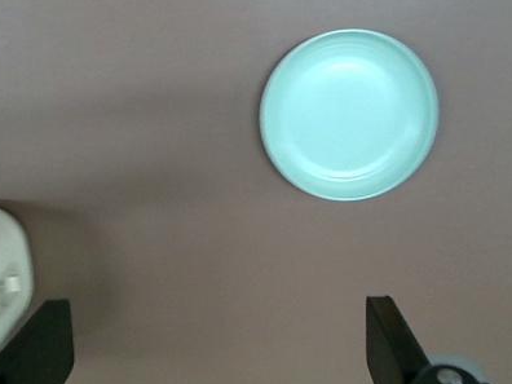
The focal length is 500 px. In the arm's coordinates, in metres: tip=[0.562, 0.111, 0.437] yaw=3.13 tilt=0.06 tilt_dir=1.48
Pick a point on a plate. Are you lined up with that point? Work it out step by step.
Plate: at (348, 101)
Spot straight below the gripper: (250, 95)
Offset right in the picture ≈ 0.114 m
Offset up in the picture ≈ -0.008 m
Picture right, in the arm's axes = (cos(yaw), sin(yaw)) = (cos(3.13), sin(3.13)) = (-1.000, 0.012)
Picture up, in the arm's axes = (-sin(yaw), cos(yaw)) = (-0.012, -1.000)
Move = offset right × picture right + offset up × picture up = 0.114 × (-1.000, 0.012) + (-0.008) × (-0.012, -1.000) = (-0.114, 0.009) m
New position = tip + move = (0.562, 0.111) + (-0.114, 0.009) = (0.448, 0.120) m
Distance to move = √((-0.114)² + 0.009²) = 0.114 m
Lined up (within 0.02 m)? 0.114 ≥ 0.02, so no
